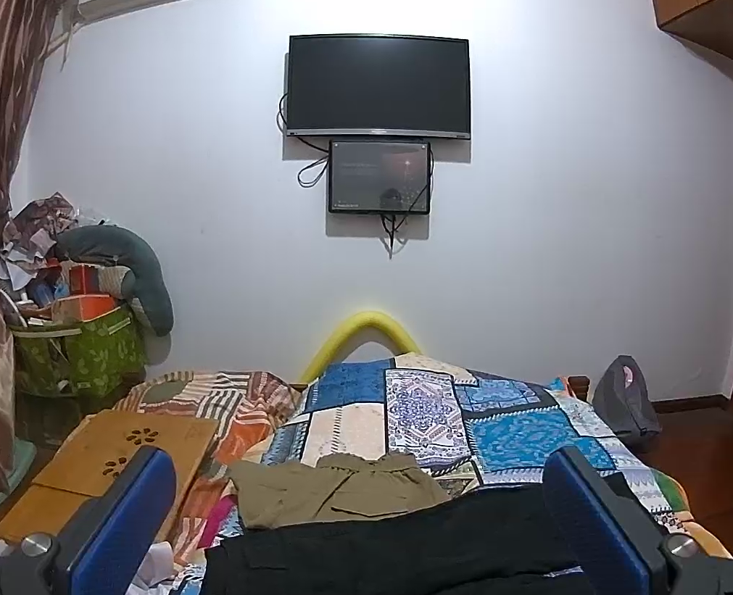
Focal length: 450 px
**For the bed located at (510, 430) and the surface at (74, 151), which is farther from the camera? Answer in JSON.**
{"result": "surface at (74, 151)"}

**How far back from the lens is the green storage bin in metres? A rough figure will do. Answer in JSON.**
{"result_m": 1.4}

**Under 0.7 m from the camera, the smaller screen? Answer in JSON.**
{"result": false}

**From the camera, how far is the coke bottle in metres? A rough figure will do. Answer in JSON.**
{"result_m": null}

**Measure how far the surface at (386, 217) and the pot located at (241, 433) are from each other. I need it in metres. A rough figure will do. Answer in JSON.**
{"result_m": null}

